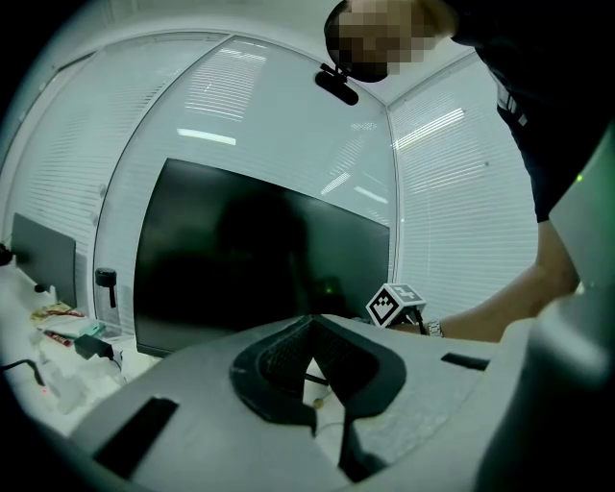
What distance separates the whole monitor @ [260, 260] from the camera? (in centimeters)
27.2 centimeters

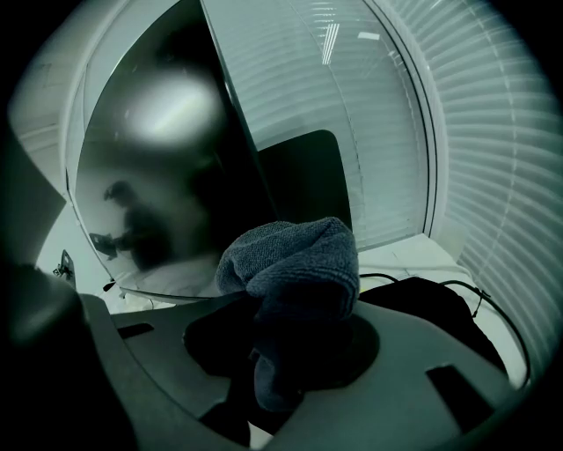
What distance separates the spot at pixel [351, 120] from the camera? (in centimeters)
19.4 centimeters

